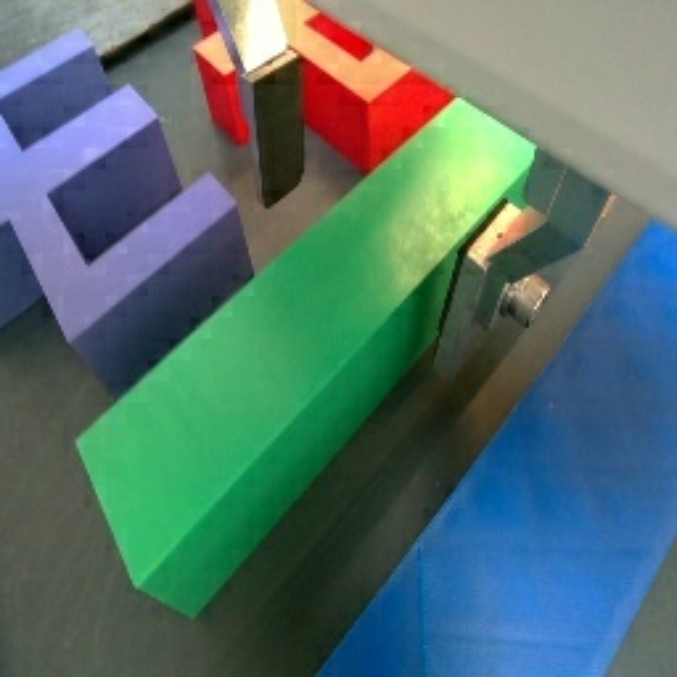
Question: What's the 3D distance the spot at pixel 630,318 to the spot at pixel 517,345?
Answer: Approximately 1.7 in.

Question: From this vantage point, how far off is the spot at pixel 220,278?
Answer: Approximately 6.5 in.

Question: Next, the distance between the spot at pixel 78,107 and the spot at pixel 191,40.
Answer: Approximately 3.3 in.

